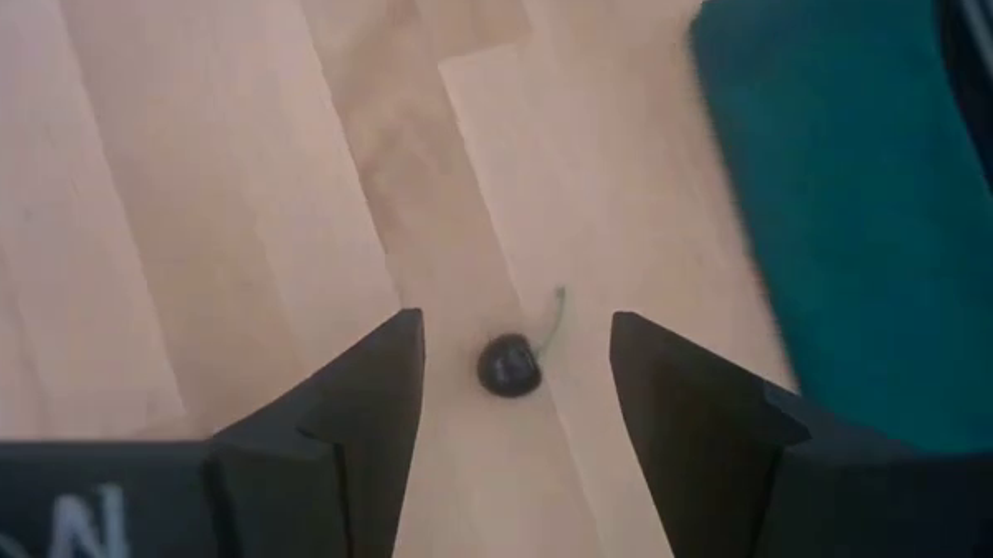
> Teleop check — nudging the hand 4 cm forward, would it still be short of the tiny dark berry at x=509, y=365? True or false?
True.
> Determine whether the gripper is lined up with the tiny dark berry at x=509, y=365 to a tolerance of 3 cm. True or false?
False.
